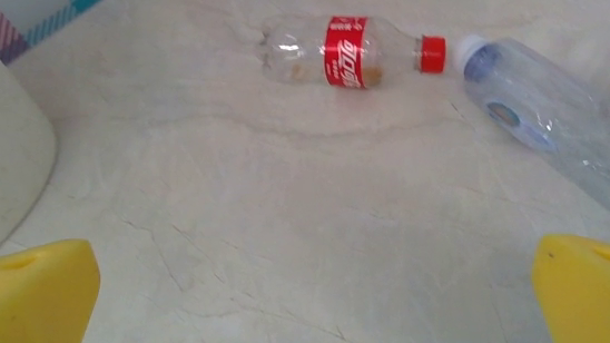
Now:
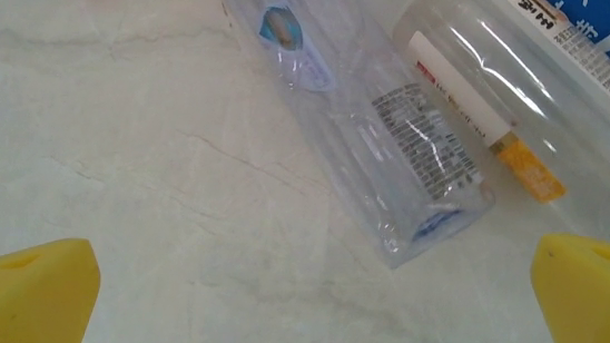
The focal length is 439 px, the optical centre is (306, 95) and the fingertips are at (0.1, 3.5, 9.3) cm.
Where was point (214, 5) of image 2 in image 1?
[446, 105]
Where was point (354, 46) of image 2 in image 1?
[580, 114]
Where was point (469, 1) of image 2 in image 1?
out of view
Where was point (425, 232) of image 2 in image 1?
out of view
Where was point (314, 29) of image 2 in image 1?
[543, 106]
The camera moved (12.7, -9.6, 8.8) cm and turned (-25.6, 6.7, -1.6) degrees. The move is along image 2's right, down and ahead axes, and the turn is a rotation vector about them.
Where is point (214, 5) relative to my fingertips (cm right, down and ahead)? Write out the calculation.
Same point in image 1: (446, 105)
Lens distortion: small
Corrected for the turn = (446, 105) rotated by (25.6, -6.7, 1.6) degrees = (403, -97)
Shift in x = 403 − 214 = 189 px
Pixels from centre = 403 − 306 = 97 px
Depth = (focal length × move right − pixels from centre × move ahead) ÷ shift = (439 × 12.7 − 97 × 8.8) ÷ 189 = (5575.3 − 853.6) ÷ 189 = 4721.7 ÷ 189 = 25.0 cm
Right of the camera = (x − centre x) × depth ÷ focal length = (214 − 306) × 25.0 ÷ 439 = -5.2 cm
Down from the camera = (y − centre y) × depth ÷ focal length = (5 − 95) × 25.0 ÷ 439 = -5.1 cm
Offset = (right, down, depth) − fingertips = (-5.2, -5.1, 25.0) − (0.1, 3.5, 9.3) = (-5.3, -8.6, 15.7) cm
Between the fingers? no
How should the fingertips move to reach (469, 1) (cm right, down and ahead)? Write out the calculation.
Same point in image 1: out of view, so can't triangulate
Depth by eye ≈ 17.7 cm
Right of the camera = (x − centre x) × depth ÷ focal length = (469 − 306) × 17.7 ÷ 439 = 6.6 cm
Down from the camera = (y − centre y) × depth ÷ focal length = (1 − 95) × 17.7 ÷ 439 = -3.8 cm
Offset = (right, down, depth) − fingertips = (6.6, -3.8, 17.7) − (0.1, 3.5, 9.3) = (6.5, -7.3, 8.4) cm
Between the fingers? no
